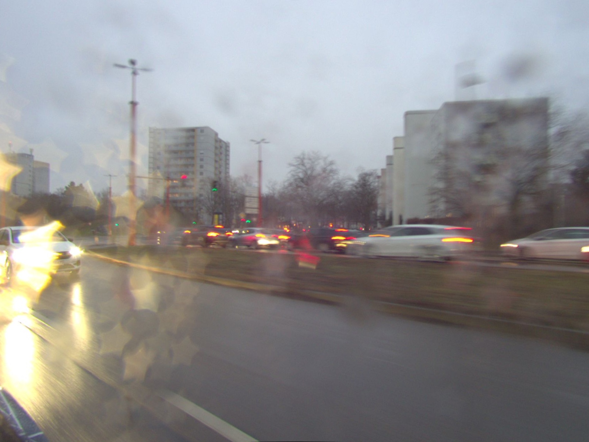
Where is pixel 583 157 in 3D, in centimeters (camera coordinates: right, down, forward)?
(2369, -509, 2994)

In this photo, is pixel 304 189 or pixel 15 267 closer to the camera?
pixel 15 267

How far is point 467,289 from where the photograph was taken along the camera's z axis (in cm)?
839

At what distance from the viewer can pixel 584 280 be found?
28.9 feet

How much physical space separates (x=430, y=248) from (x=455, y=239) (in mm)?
959

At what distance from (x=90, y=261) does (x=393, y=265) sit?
12.5m

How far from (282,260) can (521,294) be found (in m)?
9.35

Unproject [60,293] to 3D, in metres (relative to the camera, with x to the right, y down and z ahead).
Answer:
(-7.16, 2.14, 11.28)

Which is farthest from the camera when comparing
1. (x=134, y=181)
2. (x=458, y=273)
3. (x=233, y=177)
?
(x=233, y=177)

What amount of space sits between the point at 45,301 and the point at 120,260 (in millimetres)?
3916

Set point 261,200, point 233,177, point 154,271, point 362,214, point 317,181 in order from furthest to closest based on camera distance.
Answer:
point 317,181 → point 362,214 → point 261,200 → point 233,177 → point 154,271

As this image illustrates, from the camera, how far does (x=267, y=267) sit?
41.1ft

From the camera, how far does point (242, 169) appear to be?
42686mm

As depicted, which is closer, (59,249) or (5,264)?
(5,264)

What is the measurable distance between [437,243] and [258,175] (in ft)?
115

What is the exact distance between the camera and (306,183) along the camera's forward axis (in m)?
69.7

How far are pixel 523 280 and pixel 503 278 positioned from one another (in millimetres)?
554

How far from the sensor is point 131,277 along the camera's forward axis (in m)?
10.5

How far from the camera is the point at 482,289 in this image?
8344 millimetres

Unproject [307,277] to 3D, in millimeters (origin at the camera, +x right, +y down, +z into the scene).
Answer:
(339, 1419, 9497)

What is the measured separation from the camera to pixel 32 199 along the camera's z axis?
11.1 metres

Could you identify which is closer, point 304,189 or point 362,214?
point 362,214

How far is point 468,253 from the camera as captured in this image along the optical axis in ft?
36.5
